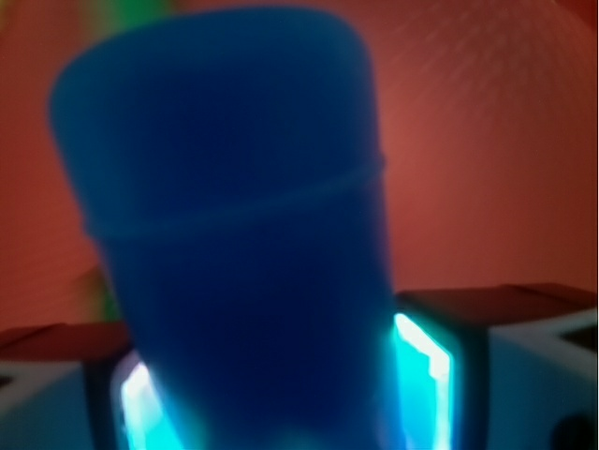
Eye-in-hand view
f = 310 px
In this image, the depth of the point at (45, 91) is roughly 0.103 m.
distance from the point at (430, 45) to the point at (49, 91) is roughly 0.138 m
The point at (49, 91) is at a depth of 0.103 m.
